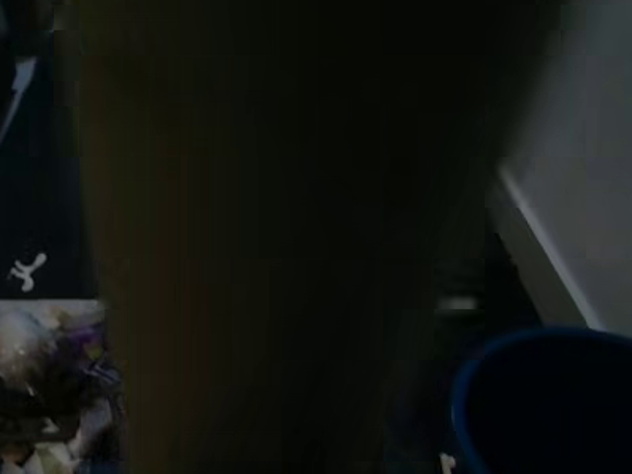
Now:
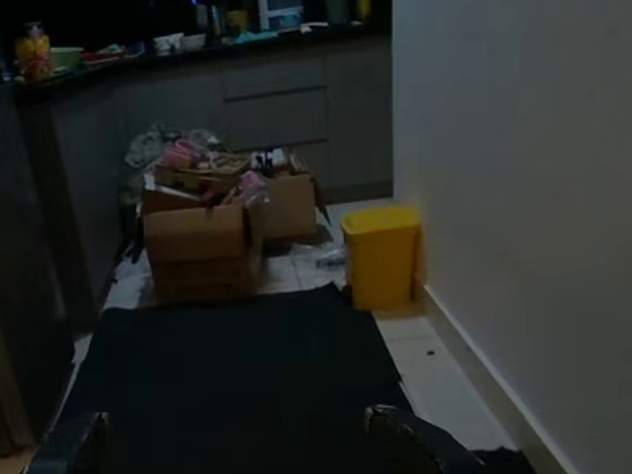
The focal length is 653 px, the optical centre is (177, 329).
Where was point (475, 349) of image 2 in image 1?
hidden
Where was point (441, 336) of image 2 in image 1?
hidden
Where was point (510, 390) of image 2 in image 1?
hidden
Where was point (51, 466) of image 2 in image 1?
on the gripper
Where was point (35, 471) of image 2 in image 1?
on the gripper
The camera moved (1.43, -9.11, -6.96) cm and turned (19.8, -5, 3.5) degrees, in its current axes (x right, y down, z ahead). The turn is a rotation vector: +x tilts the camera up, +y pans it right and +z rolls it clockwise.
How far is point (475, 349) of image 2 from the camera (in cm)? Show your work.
Same point in image 1: hidden, so can't triangulate
Depth ≈ 163.1 cm
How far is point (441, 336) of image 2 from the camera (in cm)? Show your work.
Same point in image 1: hidden, so can't triangulate
Depth ≈ 187.1 cm
